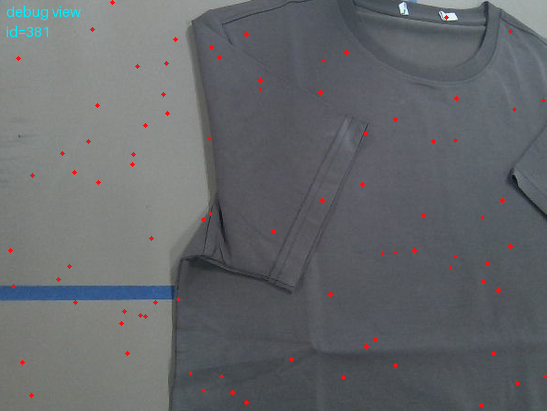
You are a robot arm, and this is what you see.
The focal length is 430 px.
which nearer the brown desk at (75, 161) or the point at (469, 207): the brown desk at (75, 161)
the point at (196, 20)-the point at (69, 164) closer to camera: the point at (69, 164)
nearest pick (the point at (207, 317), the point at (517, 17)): the point at (207, 317)
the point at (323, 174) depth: 0.377 metres
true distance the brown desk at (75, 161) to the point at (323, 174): 0.202 metres
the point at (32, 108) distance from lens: 0.337 metres
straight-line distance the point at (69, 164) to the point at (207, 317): 0.158 metres
